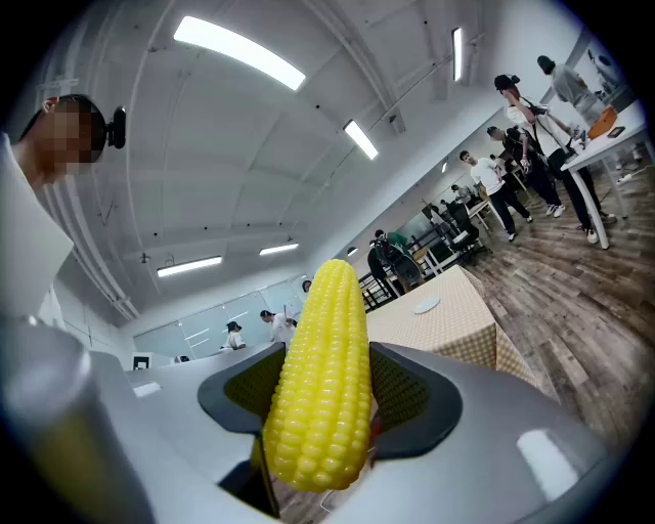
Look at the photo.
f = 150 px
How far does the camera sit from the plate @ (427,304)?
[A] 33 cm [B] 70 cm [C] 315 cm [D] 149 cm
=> [B]
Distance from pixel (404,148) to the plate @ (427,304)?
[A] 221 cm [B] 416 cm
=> [B]
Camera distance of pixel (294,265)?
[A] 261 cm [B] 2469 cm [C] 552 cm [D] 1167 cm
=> [C]
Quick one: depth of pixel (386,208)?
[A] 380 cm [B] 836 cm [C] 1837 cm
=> [A]
